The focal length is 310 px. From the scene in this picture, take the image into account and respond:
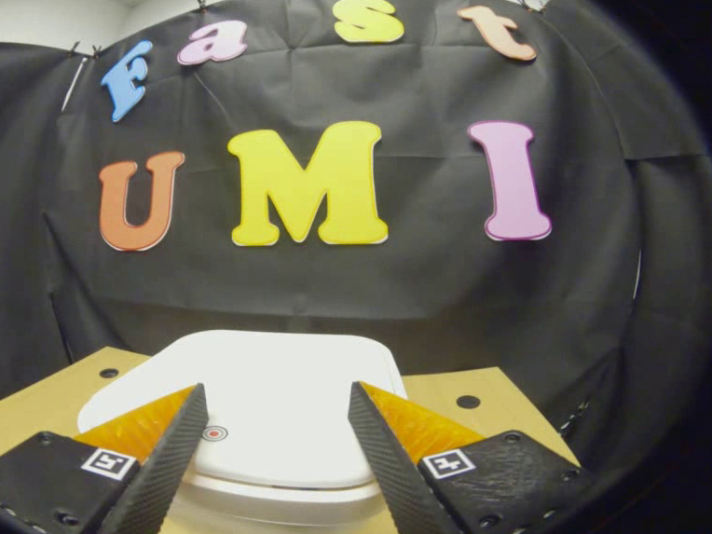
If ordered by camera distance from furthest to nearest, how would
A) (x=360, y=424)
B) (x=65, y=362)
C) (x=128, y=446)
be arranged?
(x=65, y=362) → (x=360, y=424) → (x=128, y=446)

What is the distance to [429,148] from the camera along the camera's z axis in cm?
57.7

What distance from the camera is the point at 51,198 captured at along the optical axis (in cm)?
56.2

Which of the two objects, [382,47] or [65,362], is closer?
[382,47]

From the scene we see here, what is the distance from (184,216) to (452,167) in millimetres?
625

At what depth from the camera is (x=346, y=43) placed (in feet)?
1.811

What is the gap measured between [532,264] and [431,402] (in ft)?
1.297

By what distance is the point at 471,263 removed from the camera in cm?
59.9

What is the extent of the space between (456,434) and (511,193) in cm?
59.9

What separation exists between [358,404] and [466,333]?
1.847ft

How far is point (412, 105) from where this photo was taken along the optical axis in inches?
22.44

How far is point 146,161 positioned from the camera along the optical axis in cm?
60.0

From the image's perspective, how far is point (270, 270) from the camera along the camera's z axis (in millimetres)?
631

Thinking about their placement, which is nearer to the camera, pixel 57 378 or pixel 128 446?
pixel 128 446

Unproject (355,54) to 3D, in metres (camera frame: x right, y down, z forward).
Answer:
(0.042, -0.582, 0.556)

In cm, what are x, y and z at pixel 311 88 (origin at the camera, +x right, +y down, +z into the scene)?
(-7.4, -46.7, 56.9)

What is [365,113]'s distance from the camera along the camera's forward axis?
575 millimetres

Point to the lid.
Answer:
(278,366)
